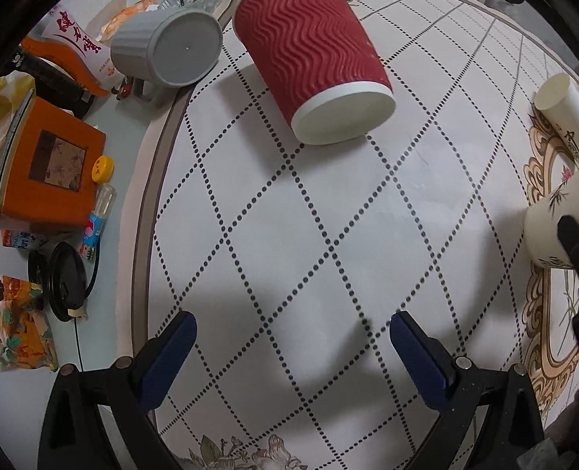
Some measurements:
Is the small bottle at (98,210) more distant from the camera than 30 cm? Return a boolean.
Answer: False
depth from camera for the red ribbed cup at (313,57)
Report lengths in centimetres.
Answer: 8.9 cm
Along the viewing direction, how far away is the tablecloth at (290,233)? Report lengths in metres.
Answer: 0.145 m
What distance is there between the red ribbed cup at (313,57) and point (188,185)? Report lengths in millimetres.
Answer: 123 mm
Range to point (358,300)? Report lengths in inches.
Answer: 5.2 in
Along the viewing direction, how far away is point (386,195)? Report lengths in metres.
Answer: 0.137 m
